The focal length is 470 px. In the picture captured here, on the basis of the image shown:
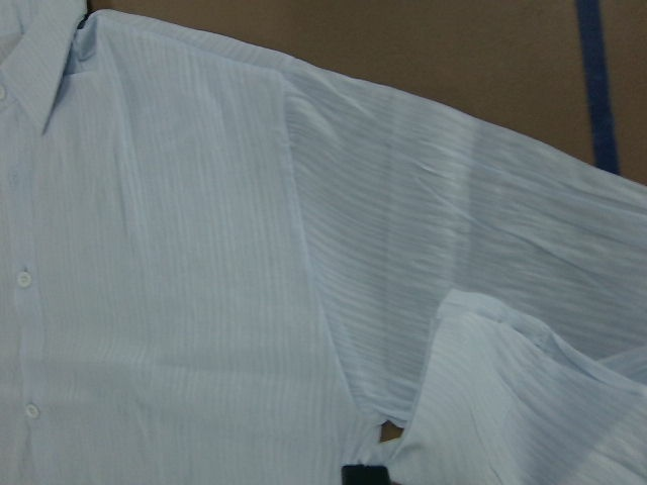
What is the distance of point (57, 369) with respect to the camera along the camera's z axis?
35.1cm

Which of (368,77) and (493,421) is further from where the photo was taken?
(368,77)

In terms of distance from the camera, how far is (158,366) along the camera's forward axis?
0.323 metres

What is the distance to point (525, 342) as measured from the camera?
0.227 m

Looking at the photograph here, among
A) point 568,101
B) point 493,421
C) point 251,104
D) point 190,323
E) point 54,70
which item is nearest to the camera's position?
point 493,421

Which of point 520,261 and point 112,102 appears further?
point 112,102

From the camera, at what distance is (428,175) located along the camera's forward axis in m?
0.257

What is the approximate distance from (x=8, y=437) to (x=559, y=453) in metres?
0.420

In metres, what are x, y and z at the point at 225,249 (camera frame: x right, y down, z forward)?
(-0.064, 0.005, 0.300)

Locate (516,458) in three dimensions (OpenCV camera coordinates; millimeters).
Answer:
(86, 98, 210)

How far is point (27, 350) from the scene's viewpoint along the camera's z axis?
0.361 meters

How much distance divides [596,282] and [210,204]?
0.740 ft

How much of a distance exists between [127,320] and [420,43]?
0.870 ft

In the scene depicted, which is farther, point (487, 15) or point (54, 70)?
point (54, 70)

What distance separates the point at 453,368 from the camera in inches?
8.47

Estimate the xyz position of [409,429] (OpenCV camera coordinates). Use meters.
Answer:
(0.038, 0.084, 0.207)

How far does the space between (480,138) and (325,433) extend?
194 millimetres

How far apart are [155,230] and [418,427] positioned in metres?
0.215

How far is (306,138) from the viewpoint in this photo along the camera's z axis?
0.898ft

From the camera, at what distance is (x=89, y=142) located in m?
0.338

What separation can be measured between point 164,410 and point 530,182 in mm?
276

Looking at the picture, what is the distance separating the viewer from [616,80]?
224 mm

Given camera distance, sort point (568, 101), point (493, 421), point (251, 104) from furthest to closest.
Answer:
point (251, 104), point (568, 101), point (493, 421)
